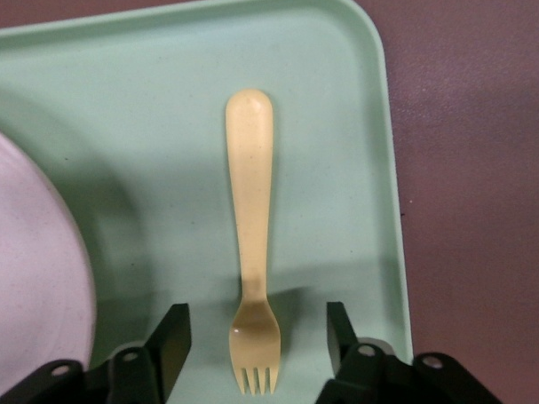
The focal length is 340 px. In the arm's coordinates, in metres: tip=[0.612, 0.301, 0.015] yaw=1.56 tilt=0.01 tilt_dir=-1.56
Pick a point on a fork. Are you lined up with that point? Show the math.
Fork: at (254, 330)
Where the gripper would land: (259, 312)
Gap right in the picture ≈ -0.003 m
Gap up in the picture ≈ -0.009 m
Picture right, in the arm's axes = (cos(yaw), sin(yaw)) = (cos(1.56), sin(1.56)) = (0.011, 1.000)
Picture up, in the arm's axes = (-sin(yaw), cos(yaw)) = (-1.000, 0.011)
Move = gap right × picture right + gap up × picture up = -0.003 × (0.011, 1.000) + (-0.009) × (-1.000, 0.011) = (0.009, -0.003) m
Goal = tip + move = (0.612, 0.301) + (0.009, -0.003) = (0.621, 0.298) m
Distance to move = √(0.009² + (-0.003)²) = 0.009 m
Lined up (within 0.02 m)? 0.009 < 0.02, so yes
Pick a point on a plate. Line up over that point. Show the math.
Plate: at (44, 301)
Where the gripper would land: (259, 312)
Gap right in the picture ≈ -0.107 m
Gap up in the picture ≈ 0.006 m
Picture right, in the arm's axes = (cos(yaw), sin(yaw)) = (cos(1.56), sin(1.56)) = (0.011, 1.000)
Picture up, in the arm's axes = (-sin(yaw), cos(yaw)) = (-1.000, 0.011)
Move = gap right × picture right + gap up × picture up = -0.107 × (0.011, 1.000) + 0.006 × (-1.000, 0.011) = (-0.007, -0.107) m
Goal = tip + move = (0.612, 0.301) + (-0.007, -0.107) = (0.605, 0.194) m
Distance to move = √((-0.007)² + (-0.107)²) = 0.107 m
Lined up to begin with (within 0.02 m)? 0.107 ≥ 0.02, so no
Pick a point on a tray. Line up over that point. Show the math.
Tray: at (112, 99)
Where the gripper would land: (259, 312)
Gap right in the picture ≈ -0.066 m
Gap up in the picture ≈ 0.104 m
Picture right, in the arm's axes = (cos(yaw), sin(yaw)) = (cos(1.56), sin(1.56)) = (0.011, 1.000)
Picture up, in the arm's axes = (-sin(yaw), cos(yaw)) = (-1.000, 0.011)
Move = gap right × picture right + gap up × picture up = -0.066 × (0.011, 1.000) + 0.104 × (-1.000, 0.011) = (-0.105, -0.065) m
Goal = tip + move = (0.612, 0.301) + (-0.105, -0.065) = (0.507, 0.236) m
Distance to move = √((-0.105)² + (-0.065)²) = 0.123 m
Lined up to begin with (within 0.02 m)? 0.123 ≥ 0.02, so no
